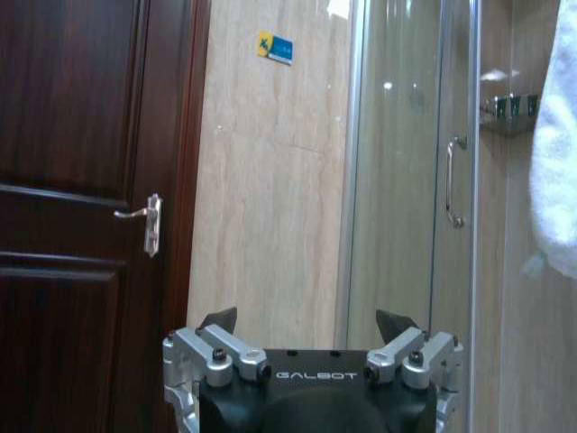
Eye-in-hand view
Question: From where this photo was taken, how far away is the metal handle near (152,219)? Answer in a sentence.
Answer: It's about 94.4 centimeters away.

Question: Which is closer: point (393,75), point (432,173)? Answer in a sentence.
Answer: Point (432,173) is closer to the camera.

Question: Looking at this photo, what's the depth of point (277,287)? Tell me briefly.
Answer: 99.1 centimeters.

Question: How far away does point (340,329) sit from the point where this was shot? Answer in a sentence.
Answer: Point (340,329) sits about 103.5 centimeters away.

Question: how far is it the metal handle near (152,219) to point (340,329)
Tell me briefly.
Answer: About 69.1 centimeters.

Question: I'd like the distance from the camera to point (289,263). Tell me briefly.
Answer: 100.9 centimeters from the camera.

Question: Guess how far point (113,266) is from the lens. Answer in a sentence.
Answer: The depth is 91.5 centimeters.

